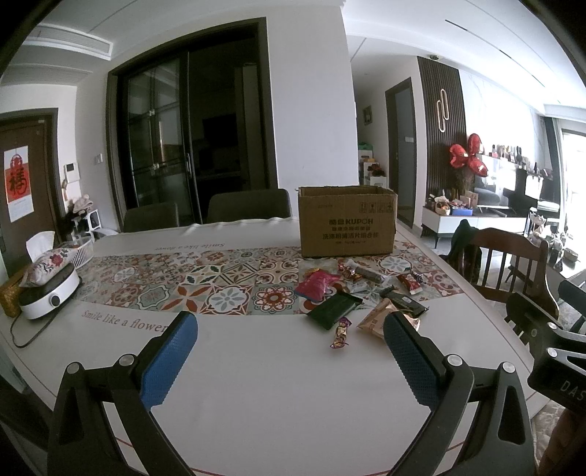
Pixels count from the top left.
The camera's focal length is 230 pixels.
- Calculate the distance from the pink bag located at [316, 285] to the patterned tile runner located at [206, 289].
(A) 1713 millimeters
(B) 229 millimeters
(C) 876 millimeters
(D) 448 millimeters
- B
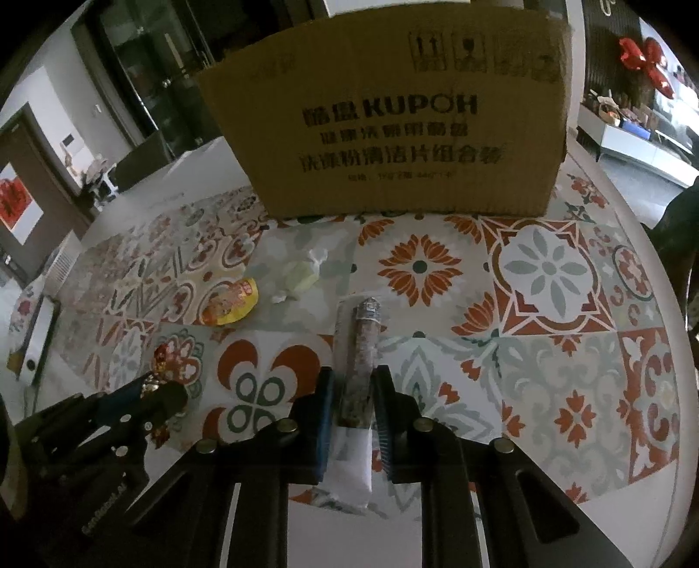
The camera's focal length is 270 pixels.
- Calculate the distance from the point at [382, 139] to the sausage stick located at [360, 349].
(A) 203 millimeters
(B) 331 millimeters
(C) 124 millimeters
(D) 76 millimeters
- C
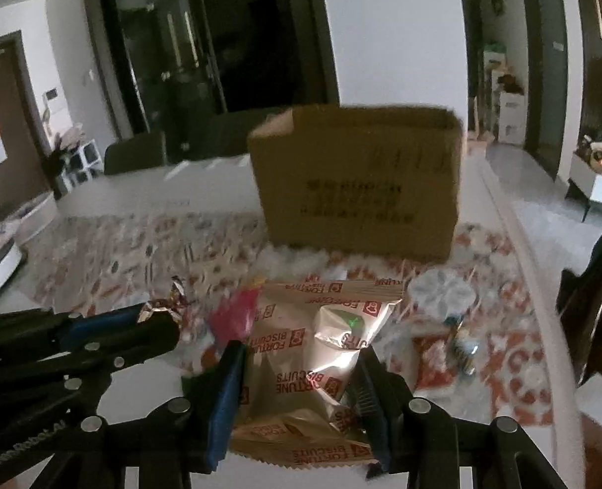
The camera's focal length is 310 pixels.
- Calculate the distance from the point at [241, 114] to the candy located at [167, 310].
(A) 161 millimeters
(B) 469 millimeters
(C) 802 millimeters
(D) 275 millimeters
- C
